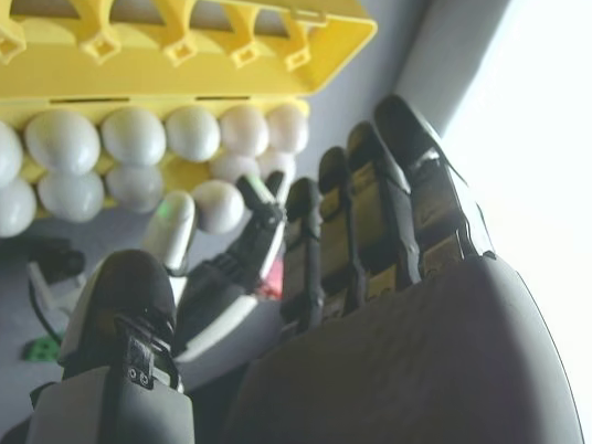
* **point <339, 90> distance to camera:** 0.42 metres
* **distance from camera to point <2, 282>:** 0.35 metres
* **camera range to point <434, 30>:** 0.40 metres
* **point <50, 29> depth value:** 0.22 metres
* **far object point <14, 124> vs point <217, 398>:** point <217, 398>
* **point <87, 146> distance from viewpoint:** 0.25 metres
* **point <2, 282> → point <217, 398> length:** 0.60 metres
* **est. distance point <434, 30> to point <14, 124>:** 0.39 metres
